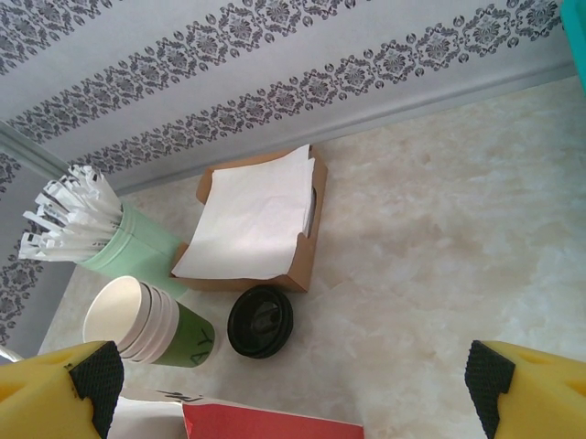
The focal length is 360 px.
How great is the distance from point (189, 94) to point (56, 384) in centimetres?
60.7

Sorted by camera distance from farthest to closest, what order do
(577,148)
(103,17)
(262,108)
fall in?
1. (262,108)
2. (103,17)
3. (577,148)

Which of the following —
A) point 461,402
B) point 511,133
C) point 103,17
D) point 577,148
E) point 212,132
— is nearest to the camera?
point 461,402

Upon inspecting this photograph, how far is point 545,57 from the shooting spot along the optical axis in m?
0.47

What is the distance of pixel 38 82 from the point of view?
24.42 inches

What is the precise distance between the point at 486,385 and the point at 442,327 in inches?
12.68

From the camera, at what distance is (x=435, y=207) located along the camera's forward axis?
1.483 ft

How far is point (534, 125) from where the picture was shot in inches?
17.44

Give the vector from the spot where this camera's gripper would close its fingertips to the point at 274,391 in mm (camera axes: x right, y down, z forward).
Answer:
(-23, 167, 337)

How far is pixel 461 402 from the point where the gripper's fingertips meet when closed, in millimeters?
322

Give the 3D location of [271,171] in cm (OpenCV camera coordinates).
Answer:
(-3.4, -8.1, 56.0)

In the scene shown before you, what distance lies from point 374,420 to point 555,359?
337 millimetres

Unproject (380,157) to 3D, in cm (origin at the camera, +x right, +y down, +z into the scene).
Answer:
(12.9, -9.7, 53.2)

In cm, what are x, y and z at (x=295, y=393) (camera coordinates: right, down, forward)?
(0.2, 19.8, 41.7)

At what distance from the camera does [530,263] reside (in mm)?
370

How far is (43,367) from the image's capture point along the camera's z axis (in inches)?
2.97

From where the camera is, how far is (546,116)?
44.1cm

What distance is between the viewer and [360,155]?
55.3cm

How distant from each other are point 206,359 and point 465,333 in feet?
1.09

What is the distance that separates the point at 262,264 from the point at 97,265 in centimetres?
22.5

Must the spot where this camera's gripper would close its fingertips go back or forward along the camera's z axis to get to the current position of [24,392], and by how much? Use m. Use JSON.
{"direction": "back", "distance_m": 0.027}

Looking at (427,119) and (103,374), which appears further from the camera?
(427,119)

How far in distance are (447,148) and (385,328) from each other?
257 millimetres

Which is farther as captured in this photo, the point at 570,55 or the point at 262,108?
the point at 262,108

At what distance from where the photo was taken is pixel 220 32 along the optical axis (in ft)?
1.66

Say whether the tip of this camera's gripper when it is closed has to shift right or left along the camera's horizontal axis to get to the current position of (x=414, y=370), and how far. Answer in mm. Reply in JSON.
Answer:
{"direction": "right", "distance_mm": 125}

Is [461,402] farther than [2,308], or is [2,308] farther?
[2,308]
